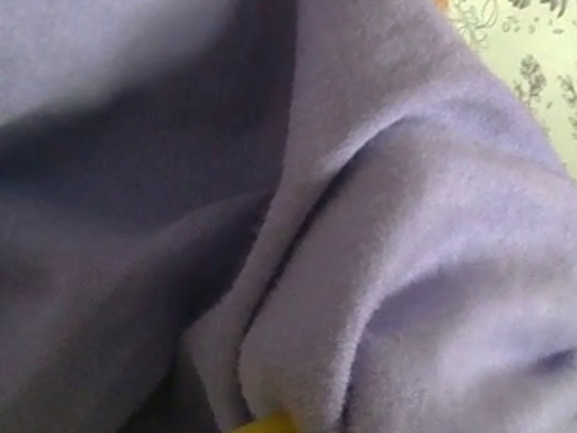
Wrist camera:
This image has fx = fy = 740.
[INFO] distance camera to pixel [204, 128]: 12.1 centimetres.
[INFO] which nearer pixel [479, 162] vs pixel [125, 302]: Pixel [479, 162].
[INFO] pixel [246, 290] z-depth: 9.0 centimetres.
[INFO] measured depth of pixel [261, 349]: 8.3 centimetres.
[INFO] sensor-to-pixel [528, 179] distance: 9.1 centimetres.
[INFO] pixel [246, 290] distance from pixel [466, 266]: 2.6 centimetres.
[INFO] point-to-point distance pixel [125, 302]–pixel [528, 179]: 5.8 centimetres.
